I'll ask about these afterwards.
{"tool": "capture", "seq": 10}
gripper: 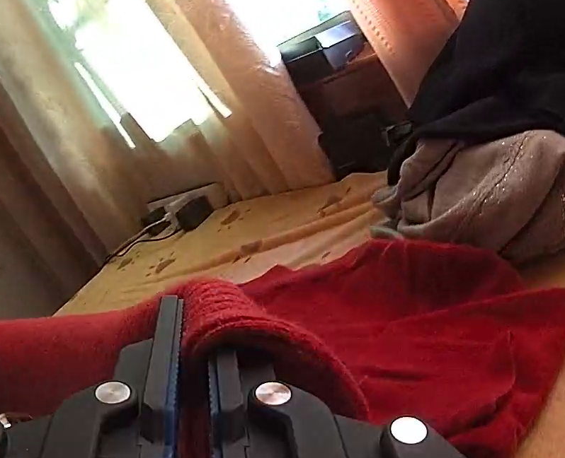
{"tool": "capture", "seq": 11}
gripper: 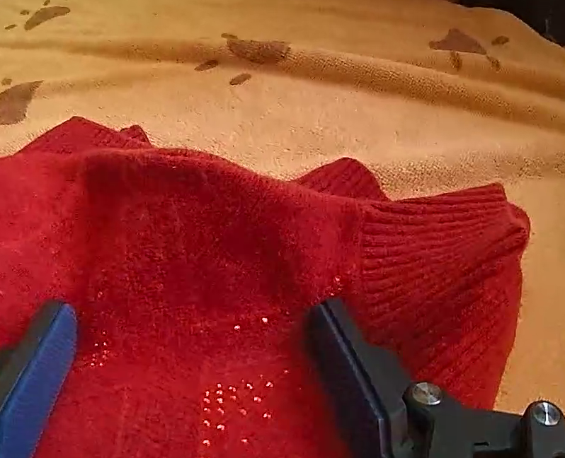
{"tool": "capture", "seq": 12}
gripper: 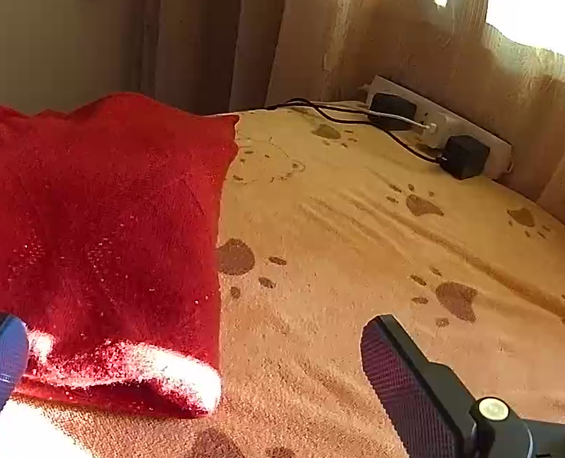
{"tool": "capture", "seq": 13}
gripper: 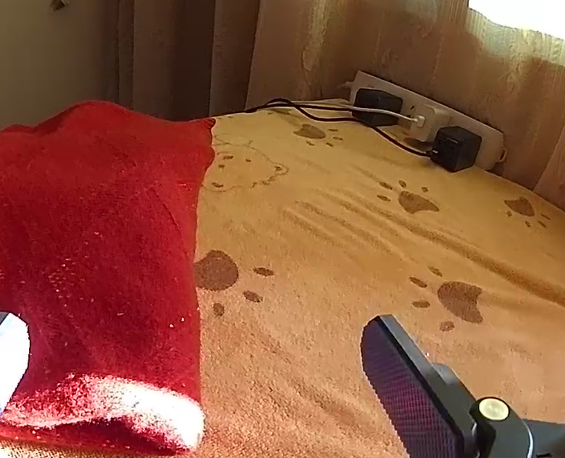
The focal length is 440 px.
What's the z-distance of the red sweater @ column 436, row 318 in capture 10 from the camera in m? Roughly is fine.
approx. 0.34 m
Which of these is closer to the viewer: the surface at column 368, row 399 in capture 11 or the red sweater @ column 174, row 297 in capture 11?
the surface at column 368, row 399 in capture 11
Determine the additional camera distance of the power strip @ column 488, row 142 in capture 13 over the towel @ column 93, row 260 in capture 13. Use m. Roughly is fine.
approx. 0.34 m
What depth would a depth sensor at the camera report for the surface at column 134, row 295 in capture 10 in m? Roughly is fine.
approx. 0.72 m
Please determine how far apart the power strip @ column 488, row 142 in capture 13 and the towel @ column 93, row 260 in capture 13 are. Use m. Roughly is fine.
approx. 0.50 m
